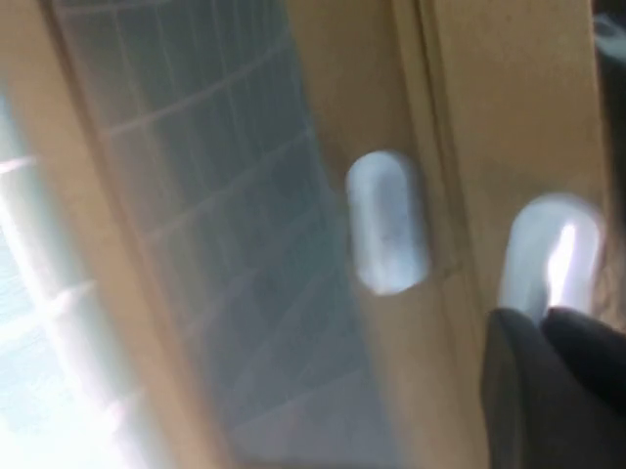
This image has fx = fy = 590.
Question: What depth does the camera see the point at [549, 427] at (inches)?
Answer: Approximately 2.9 in.

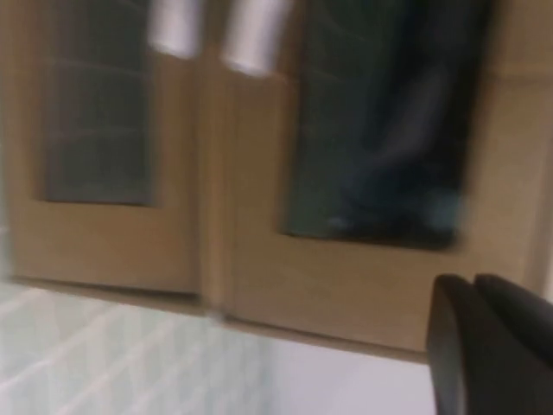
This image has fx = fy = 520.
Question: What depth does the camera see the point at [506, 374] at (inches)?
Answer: Approximately 2.9 in.

